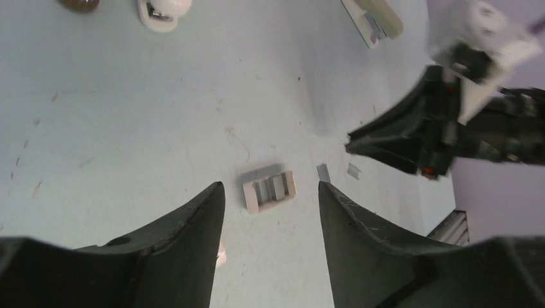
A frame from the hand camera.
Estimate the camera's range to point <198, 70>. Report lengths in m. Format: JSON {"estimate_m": 0.254}
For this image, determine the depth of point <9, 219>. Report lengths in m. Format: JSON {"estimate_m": 0.166}
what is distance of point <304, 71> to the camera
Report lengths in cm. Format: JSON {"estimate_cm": 34.8}
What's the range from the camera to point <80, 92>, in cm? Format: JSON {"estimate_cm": 19.3}
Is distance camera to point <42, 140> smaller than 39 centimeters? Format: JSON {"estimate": true}
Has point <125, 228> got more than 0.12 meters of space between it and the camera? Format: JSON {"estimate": true}
